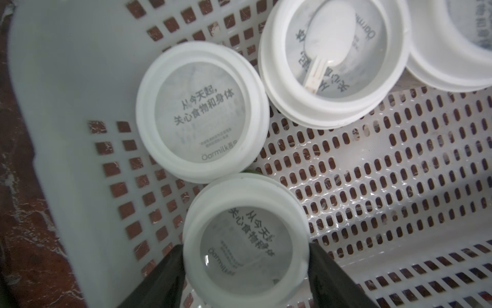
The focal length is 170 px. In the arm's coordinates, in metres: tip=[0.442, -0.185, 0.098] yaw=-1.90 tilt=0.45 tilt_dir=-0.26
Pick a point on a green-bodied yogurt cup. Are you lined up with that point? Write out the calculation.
Green-bodied yogurt cup: pixel (239, 213)
Going straight down, the gripper lands at: (245, 251)
Offset right in the picture ~ -0.003 m
Offset up in the picture ~ 0.022 m
Picture right, in the arm's axes = (cos(yaw), sin(yaw)) = (cos(-1.90), sin(-1.90)) = (-0.323, -0.946)
Picture up, in the arm's axes = (-sin(yaw), cos(yaw)) = (0.946, -0.323)
Move = offset right * picture right + offset up * picture up = -0.003 * (-0.323, -0.946) + 0.022 * (0.946, -0.323) = (0.022, -0.004) m
Goal = tip + move = (0.442, -0.185) + (0.022, -0.004) = (0.464, -0.189) m
Distance to move = sqrt(0.022**2 + (-0.004)**2) = 0.022 m
Lined up (within 0.02 m)? 0.022 >= 0.02, so no
